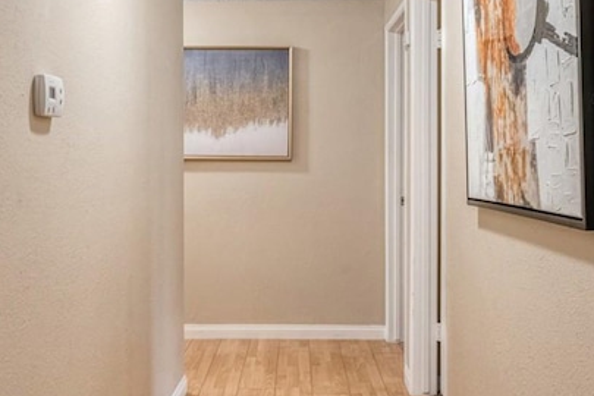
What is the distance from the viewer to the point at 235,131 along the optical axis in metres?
3.95

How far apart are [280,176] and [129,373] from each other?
2.03 meters

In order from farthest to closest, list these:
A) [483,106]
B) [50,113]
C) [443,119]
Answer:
[443,119] → [483,106] → [50,113]

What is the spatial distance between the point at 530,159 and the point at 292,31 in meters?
2.79

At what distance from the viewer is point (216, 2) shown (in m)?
3.94

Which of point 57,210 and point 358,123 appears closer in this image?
point 57,210

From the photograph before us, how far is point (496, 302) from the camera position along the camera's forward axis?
178 cm

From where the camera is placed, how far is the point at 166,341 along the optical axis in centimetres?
275

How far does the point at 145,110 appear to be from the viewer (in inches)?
92.2

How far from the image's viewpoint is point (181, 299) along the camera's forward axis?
10.1ft

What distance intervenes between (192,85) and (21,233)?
9.02 ft

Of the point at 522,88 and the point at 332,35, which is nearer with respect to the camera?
the point at 522,88

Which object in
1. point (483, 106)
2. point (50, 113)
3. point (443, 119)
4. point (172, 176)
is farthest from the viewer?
point (172, 176)

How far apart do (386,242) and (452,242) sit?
5.52 feet

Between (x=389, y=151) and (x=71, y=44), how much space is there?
2597 millimetres

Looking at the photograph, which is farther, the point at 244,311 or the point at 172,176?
the point at 244,311

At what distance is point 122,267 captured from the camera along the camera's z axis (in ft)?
6.76

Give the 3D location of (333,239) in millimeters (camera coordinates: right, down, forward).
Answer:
(247, 278, 4018)

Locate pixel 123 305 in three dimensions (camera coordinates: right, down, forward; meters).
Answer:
(-0.60, 0.37, 2.08)

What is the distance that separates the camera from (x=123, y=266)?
208cm

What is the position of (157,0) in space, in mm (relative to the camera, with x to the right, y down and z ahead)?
(-587, -832, 2489)

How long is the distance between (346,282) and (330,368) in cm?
70

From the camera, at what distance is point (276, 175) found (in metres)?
3.99
